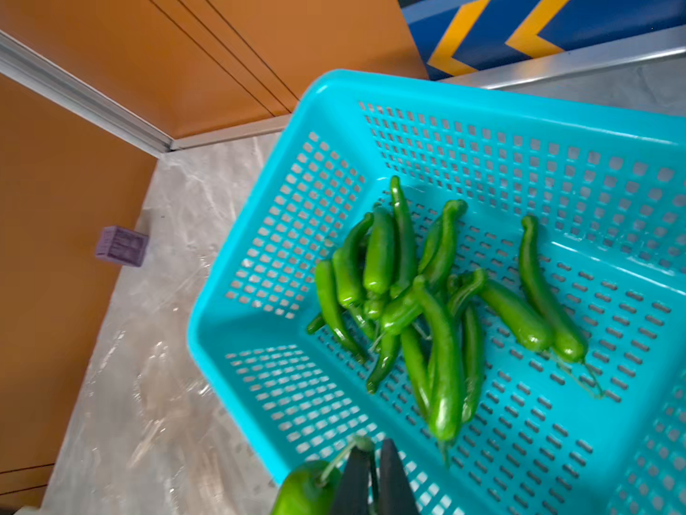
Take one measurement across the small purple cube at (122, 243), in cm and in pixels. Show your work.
Real span ~ 5.8 cm
Opposite edges: (117, 262), (127, 229)
Apparent span = sqrt((127 - 117)**2 + (262 - 229)**2) = 34 px
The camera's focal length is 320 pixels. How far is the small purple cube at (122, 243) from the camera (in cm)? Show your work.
Depth = focal length * real span / apparent span = 320 * 5.8 / 34 = 54.6 cm
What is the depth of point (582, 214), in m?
0.21
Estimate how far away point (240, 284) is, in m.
0.30
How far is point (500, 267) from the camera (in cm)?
26.3
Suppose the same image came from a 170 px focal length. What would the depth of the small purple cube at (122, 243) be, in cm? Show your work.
Depth = focal length * real span / apparent span = 170 * 5.8 / 34 = 29.0 cm
